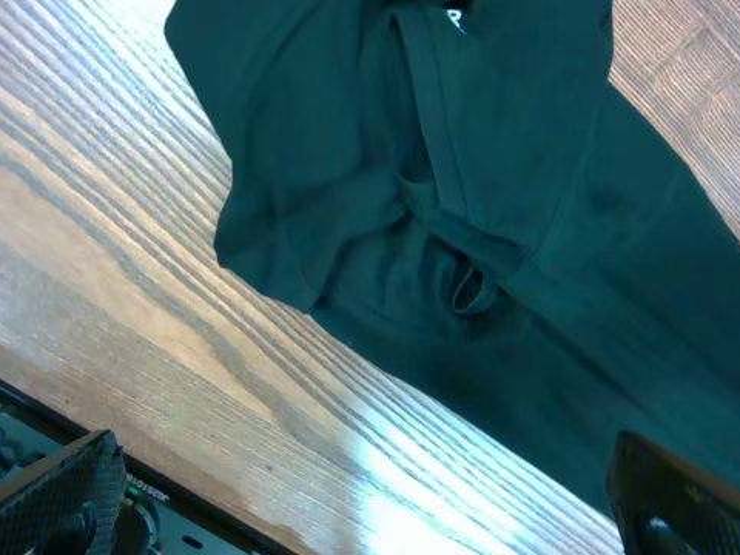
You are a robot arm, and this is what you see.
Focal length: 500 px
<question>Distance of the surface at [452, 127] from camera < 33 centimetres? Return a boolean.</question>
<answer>true</answer>
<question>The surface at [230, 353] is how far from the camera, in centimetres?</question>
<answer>33.4 centimetres</answer>
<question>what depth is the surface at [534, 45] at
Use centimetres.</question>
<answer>27.0 centimetres</answer>
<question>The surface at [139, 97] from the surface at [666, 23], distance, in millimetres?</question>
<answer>307 millimetres</answer>
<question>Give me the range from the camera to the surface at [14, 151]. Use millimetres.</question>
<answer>285 millimetres</answer>
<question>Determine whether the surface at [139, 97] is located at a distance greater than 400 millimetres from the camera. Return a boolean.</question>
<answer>false</answer>
